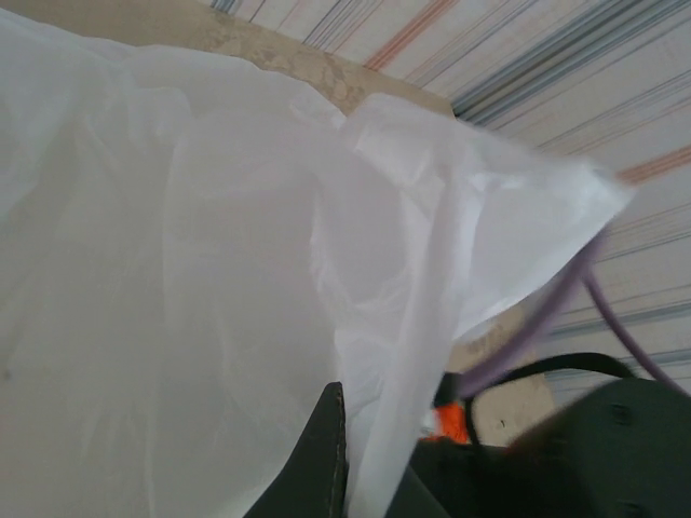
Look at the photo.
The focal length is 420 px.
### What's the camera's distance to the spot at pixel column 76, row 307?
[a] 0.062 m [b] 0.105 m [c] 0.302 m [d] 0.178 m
c

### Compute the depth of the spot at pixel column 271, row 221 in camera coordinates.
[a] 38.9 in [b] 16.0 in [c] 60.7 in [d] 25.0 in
b

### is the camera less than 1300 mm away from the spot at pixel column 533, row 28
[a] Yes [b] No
a

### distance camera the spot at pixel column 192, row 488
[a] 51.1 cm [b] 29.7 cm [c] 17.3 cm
b

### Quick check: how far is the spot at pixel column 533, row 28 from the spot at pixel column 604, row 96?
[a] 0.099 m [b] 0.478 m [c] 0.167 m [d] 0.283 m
c

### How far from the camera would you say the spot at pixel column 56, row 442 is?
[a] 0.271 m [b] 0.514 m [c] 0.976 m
a

